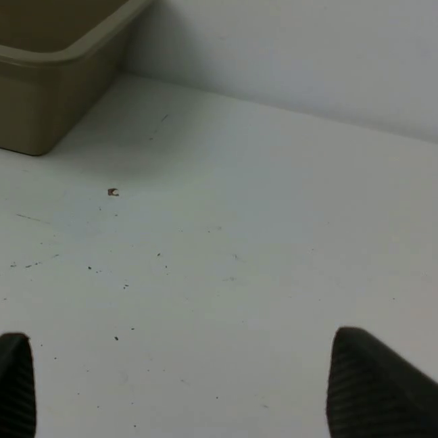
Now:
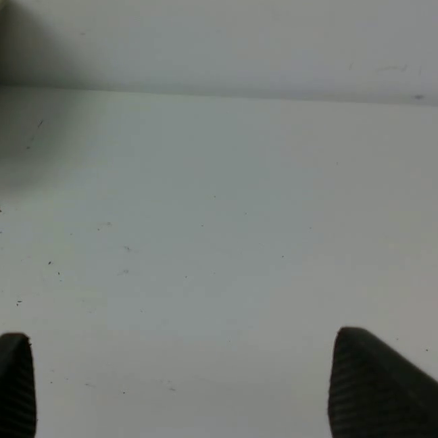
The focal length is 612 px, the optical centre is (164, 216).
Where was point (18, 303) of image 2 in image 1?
[125, 287]
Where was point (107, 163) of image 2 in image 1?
[226, 169]
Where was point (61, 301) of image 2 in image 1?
[166, 295]
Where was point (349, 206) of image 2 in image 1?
out of view
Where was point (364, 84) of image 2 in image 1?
out of view
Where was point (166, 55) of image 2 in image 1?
[300, 73]
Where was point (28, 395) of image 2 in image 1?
on the gripper
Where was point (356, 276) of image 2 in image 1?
out of view
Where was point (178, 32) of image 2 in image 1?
[317, 52]
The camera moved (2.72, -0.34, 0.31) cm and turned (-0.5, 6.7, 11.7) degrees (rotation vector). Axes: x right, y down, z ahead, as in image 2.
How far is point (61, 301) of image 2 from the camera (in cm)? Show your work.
Same point in image 1: (166, 295)
Lens distortion: small
Corrected for the turn = (166, 295) rotated by (0.5, -6.7, -11.7) degrees = (110, 295)
Parallax in x = 110 - 61 = 49 px
Pixels from centre = 110 - 164 = -54 px
Depth = (focal length * move right - pixels from centre * move ahead) / parallax = (612 * 2.72 - (-54) * 0.31) / 49 = (1664.64 - (-16.74)) / 49 = 1681.38 / 49 = 34.3 cm
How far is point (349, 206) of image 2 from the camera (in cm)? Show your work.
Same point in image 1: out of view, so can't triangulate
Depth: about 43.6 cm
